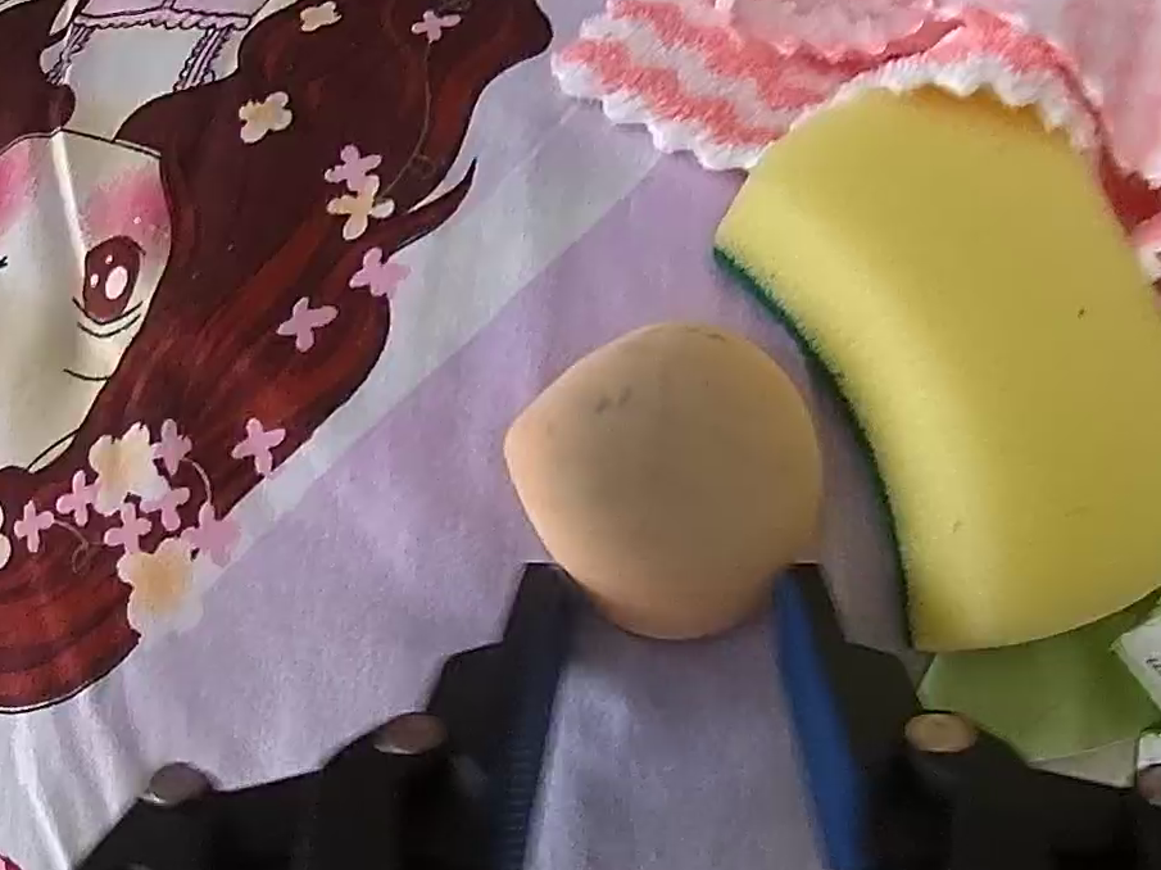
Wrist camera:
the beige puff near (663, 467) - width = 0.046 m.
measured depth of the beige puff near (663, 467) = 0.116 m.
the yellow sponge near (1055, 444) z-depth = 0.110 m.
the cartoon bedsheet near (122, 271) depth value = 0.130 m.
